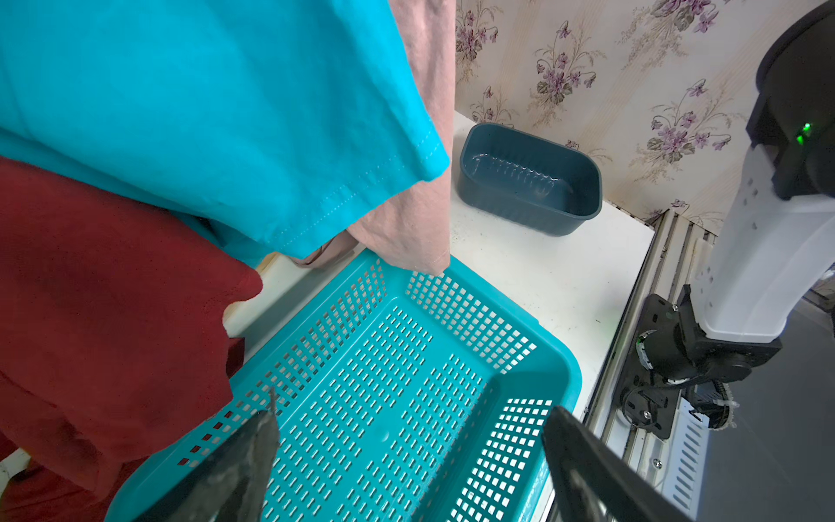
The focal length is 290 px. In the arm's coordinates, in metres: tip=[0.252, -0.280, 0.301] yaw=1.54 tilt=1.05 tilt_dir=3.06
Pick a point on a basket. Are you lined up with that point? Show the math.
Basket: at (419, 376)
Spot straight below the gripper: (389, 452)
Offset right in the picture ≈ 0.034 m
Offset up in the picture ≈ 0.078 m
Picture right, in the arm's axes = (cos(yaw), sin(yaw)) = (cos(1.54), sin(1.54)) = (0.031, 1.000)
Picture up, in the arm's axes = (-sin(yaw), cos(yaw)) = (-1.000, 0.031)
Move = offset right * picture right + offset up * picture up = 0.034 * (0.031, 1.000) + 0.078 * (-1.000, 0.031) = (-0.077, 0.036) m
Target = tip + move = (0.252, -0.280) + (-0.077, 0.036) = (0.175, -0.244) m
Distance to move = sqrt((-0.077)^2 + 0.036^2) = 0.085 m
Lined up (within 0.02 m)? 0.085 >= 0.02, so no
